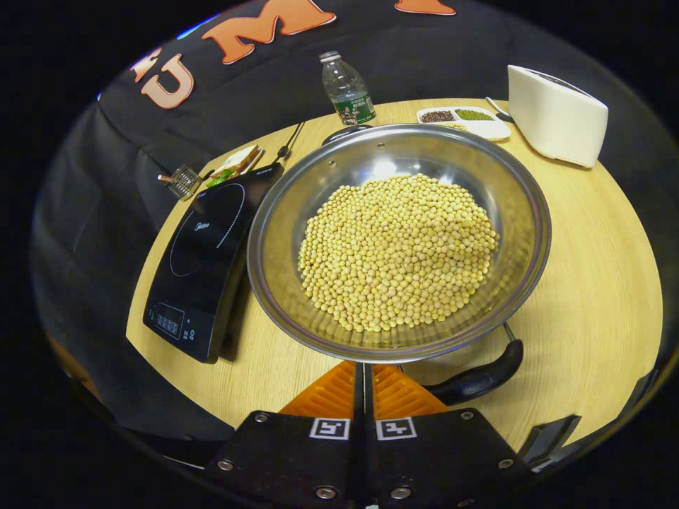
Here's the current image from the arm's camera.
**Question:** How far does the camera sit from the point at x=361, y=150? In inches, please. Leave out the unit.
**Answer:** 9.8

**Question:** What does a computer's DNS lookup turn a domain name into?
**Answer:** An IP address

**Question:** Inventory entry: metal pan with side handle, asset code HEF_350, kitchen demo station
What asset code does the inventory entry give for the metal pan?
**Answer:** The asset code given for the metal pan is HEF_350.

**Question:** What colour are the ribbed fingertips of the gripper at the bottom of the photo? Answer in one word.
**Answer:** Orange

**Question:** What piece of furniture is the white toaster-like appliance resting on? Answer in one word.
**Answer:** Table

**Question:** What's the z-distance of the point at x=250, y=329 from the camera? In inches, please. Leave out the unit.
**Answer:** 10.4

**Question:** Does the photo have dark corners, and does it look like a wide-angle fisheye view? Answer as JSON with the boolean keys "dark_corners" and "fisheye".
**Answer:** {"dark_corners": true, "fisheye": true}

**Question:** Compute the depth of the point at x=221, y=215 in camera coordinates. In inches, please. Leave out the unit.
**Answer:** 13.6

